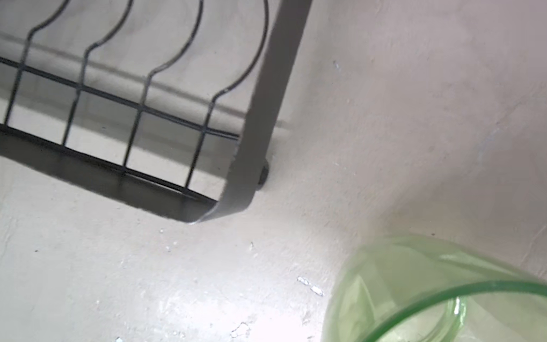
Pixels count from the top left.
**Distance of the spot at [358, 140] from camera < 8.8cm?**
No.

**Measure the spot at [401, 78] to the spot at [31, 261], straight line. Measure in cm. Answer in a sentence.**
The direct distance between the spot at [401, 78] and the spot at [31, 261] works out to 24.8cm.

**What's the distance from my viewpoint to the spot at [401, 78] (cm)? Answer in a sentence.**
In camera coordinates, the spot at [401, 78] has a depth of 19.4cm.

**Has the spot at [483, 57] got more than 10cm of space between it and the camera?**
Yes.

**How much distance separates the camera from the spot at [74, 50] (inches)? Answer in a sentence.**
From where the picture was taken, the spot at [74, 50] is about 9.1in away.

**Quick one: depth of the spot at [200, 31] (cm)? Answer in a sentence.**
The estimated depth of the spot at [200, 31] from the camera is 21.2cm.

